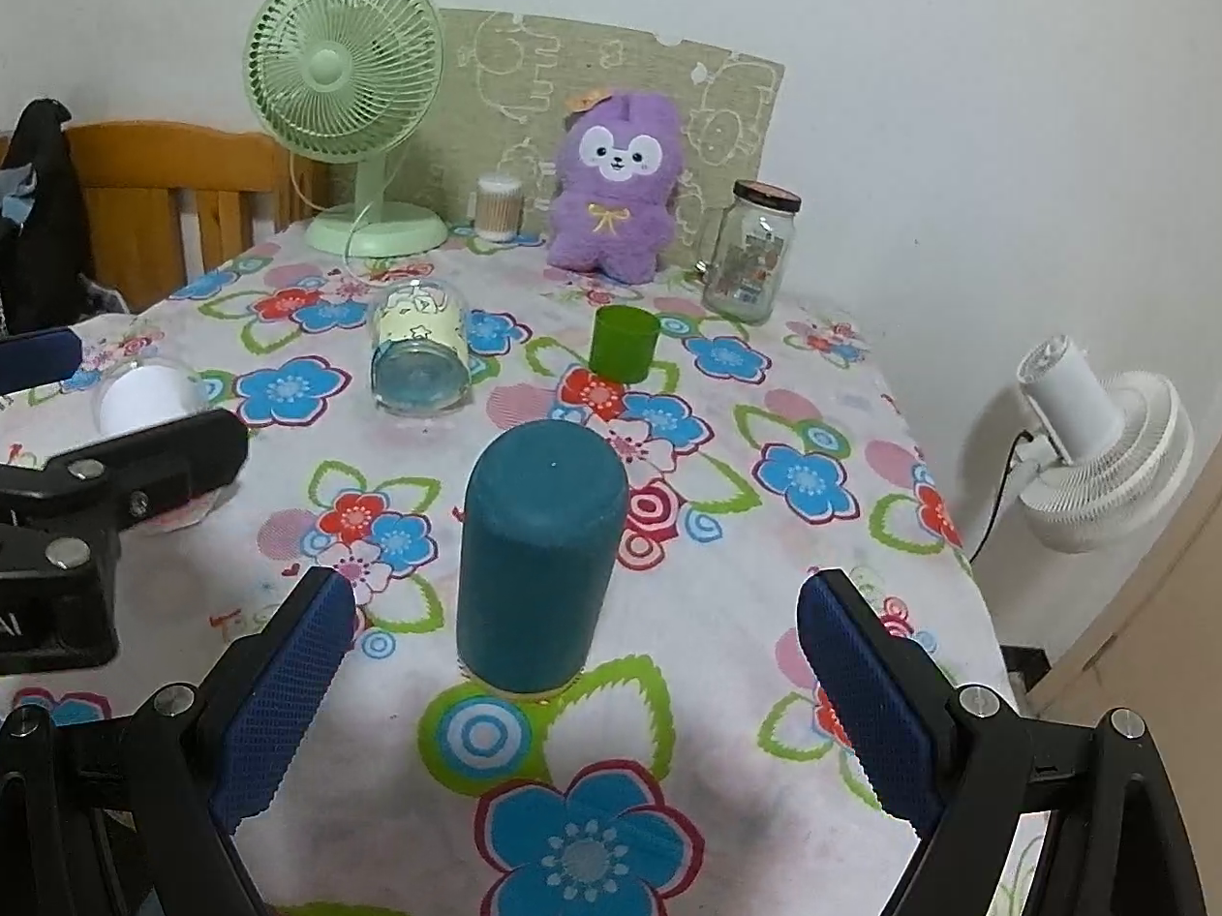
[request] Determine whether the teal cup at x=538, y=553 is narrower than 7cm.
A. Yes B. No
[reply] A
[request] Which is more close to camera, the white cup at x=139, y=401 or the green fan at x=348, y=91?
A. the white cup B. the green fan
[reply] A
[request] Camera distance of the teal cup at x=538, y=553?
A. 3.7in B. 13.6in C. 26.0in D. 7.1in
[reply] D
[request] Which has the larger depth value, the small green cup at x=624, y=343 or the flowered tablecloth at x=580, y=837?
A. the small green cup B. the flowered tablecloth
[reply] A
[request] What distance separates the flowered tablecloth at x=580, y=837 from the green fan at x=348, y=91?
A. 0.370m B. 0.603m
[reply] B
